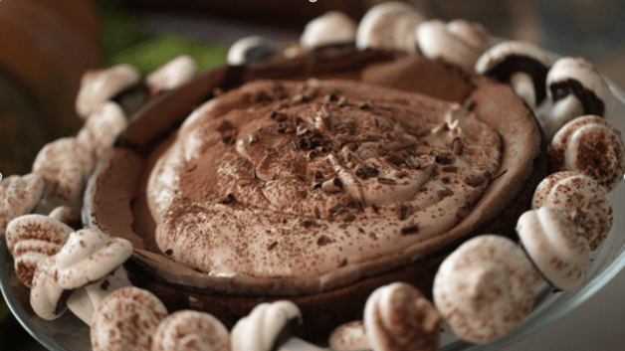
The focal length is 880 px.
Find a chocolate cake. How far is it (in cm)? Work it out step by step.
Location: (313, 182)
Edge pixels: (87, 218), (544, 142)
Size in the image = √((544 − 87)² + (218 − 142)²) = 463 px
Physical size ≈ 22.8 cm
Distance = focal length × physical size ÷ size in the image = 880 × 22.8 ÷ 463 = 43.3 cm
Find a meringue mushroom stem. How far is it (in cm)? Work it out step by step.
Location: (96, 294)
Edge pixels: (72, 311), (124, 272)
Size in the image = √((124 − 72)² + (311 − 272)²) = 65 px
Physical size ≈ 2.9 cm
Distance = focal length × physical size ÷ size in the image = 880 × 2.9 ÷ 65 = 39.3 cm
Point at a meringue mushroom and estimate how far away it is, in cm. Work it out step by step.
Location: (485, 288)
Edge pixels: (457, 334), (514, 242)
Size in the image = √((514 − 457)² + (334 − 242)²) = 108 px
Physical size ≈ 4.3 cm
Distance = focal length × physical size ÷ size in the image = 880 × 4.3 ÷ 108 = 35.0 cm
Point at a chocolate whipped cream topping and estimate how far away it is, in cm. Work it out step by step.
Location: (314, 178)
Edge pixels: (147, 199), (500, 148)
Size in the image = √((500 − 147)² + (199 − 148)²) = 357 px
Physical size ≈ 17.3 cm
Distance = focal length × physical size ÷ size in the image = 880 × 17.3 ÷ 357 = 42.6 cm
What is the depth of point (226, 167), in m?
0.445
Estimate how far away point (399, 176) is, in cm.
41.0
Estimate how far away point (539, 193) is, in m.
0.401
